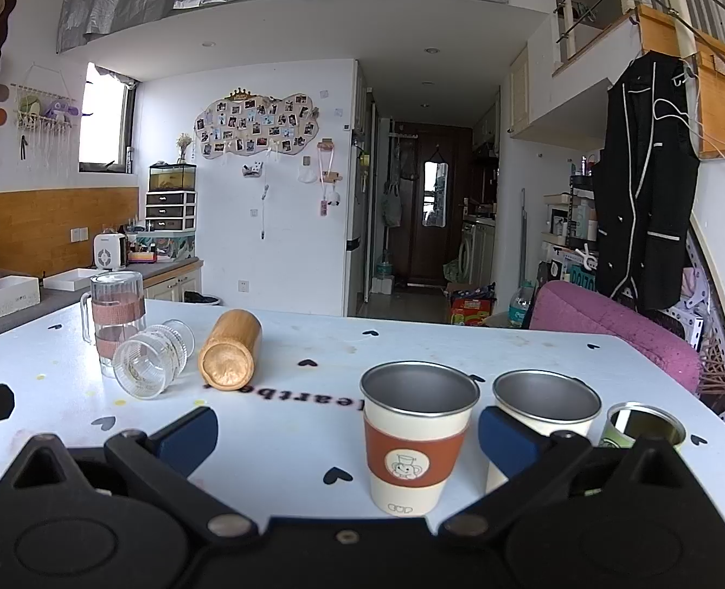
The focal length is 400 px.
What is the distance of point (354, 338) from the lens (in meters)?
0.65

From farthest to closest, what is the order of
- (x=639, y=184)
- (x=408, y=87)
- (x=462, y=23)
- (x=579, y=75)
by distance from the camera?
(x=408, y=87) → (x=462, y=23) → (x=579, y=75) → (x=639, y=184)

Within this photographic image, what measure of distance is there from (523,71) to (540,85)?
13.97 inches

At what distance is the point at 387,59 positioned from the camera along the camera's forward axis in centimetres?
227.3

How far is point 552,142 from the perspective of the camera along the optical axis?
6.883ft

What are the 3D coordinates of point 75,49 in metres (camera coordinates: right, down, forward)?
(-1.646, -1.456, 1.572)

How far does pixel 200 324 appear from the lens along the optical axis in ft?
2.19

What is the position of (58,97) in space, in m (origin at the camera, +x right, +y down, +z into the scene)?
(-1.731, -1.166, 1.625)

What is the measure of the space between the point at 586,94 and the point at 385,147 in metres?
3.09

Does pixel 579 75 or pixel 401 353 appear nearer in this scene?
pixel 401 353

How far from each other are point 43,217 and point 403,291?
3422mm

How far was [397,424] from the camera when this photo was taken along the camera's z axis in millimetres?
237

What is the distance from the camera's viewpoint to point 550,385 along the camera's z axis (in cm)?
28.2

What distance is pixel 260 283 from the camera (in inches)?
105.79

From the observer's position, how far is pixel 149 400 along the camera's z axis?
39.8 cm

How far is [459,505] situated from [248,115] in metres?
2.71

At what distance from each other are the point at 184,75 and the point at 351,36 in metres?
1.33

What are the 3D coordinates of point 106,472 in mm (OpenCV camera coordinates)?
(-59, 41, 73)

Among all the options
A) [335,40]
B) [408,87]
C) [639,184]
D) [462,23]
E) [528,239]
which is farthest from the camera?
[408,87]

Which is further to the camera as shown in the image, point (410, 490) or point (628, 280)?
point (628, 280)

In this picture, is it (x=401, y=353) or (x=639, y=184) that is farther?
(x=639, y=184)

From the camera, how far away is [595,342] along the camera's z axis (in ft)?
2.19

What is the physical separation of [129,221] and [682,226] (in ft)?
10.09
